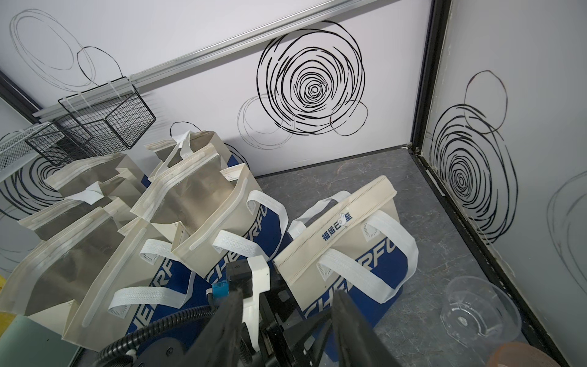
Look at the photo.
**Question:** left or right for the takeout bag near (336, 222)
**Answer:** Right

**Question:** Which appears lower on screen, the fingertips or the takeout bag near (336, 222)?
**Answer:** The fingertips

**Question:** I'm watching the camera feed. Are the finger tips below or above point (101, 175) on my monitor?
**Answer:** Below

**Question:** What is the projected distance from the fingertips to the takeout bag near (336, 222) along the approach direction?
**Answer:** Approx. 6.3 inches

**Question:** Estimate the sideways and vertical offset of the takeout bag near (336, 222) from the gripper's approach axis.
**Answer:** 2.5 inches right and 3.0 inches down

